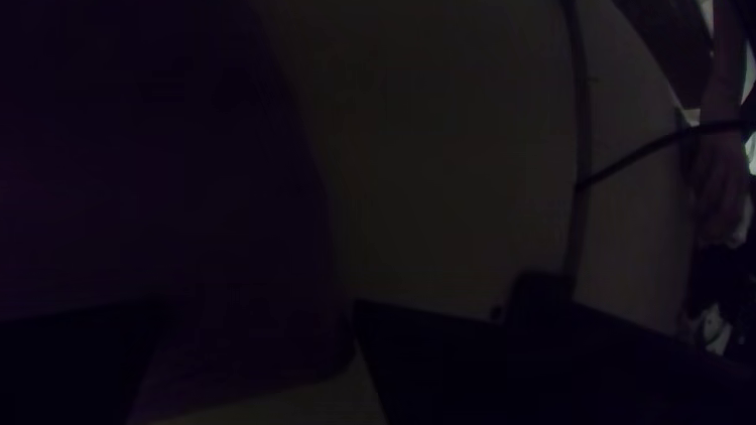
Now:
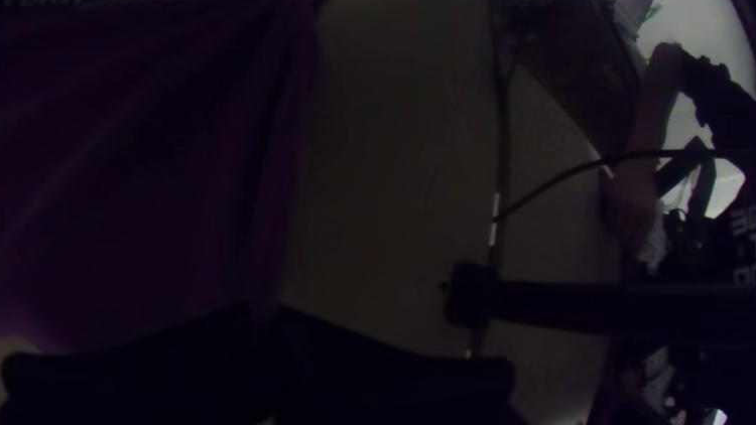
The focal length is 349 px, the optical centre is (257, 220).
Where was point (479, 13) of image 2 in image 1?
out of view
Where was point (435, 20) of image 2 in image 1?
out of view
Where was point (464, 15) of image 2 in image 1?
out of view
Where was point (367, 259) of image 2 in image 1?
[368, 289]
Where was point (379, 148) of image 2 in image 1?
[384, 92]
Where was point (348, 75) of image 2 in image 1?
out of view
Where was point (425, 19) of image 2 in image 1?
out of view
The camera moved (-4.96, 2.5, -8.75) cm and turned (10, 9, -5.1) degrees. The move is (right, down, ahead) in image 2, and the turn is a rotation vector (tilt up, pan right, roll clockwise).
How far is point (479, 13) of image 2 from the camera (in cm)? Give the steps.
Match in image 1: out of view, so can't triangulate
Depth ≈ 25.9 cm
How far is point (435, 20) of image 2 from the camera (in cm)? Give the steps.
Match in image 1: out of view, so can't triangulate
Depth ≈ 24.1 cm
